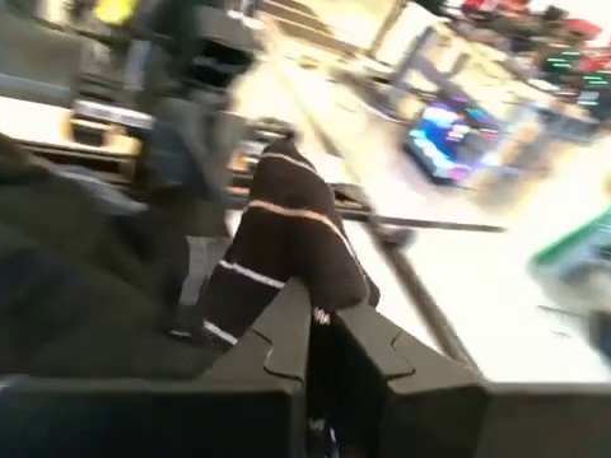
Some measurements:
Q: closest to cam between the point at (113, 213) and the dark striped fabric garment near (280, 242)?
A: The dark striped fabric garment near (280, 242)
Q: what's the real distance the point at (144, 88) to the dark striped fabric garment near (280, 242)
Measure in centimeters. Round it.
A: 23 centimeters
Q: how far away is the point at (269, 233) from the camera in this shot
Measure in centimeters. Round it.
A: 12 centimeters
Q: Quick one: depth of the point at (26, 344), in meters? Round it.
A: 0.25 meters
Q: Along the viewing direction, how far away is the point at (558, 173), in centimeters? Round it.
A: 391 centimeters
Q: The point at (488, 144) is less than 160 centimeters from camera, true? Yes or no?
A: No
